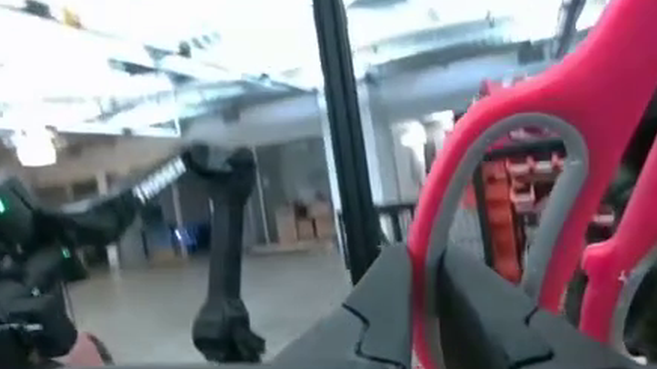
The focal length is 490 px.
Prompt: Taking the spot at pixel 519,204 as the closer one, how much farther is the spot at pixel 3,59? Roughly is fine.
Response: 1.7 m

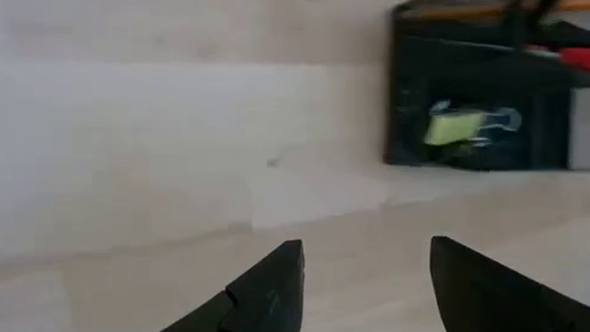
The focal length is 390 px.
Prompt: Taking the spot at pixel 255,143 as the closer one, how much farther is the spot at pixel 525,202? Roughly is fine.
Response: 0.1 m

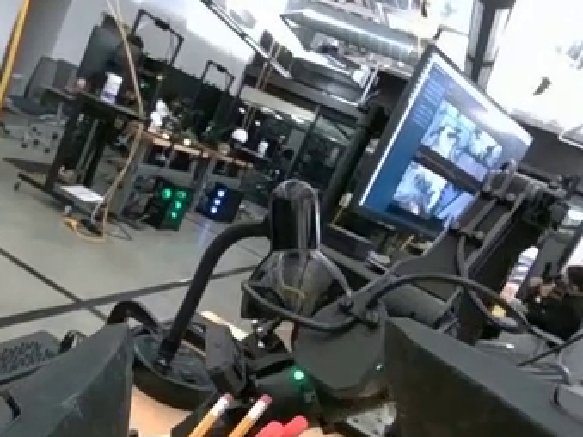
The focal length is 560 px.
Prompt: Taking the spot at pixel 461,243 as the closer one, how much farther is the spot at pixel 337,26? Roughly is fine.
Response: 4.5 m

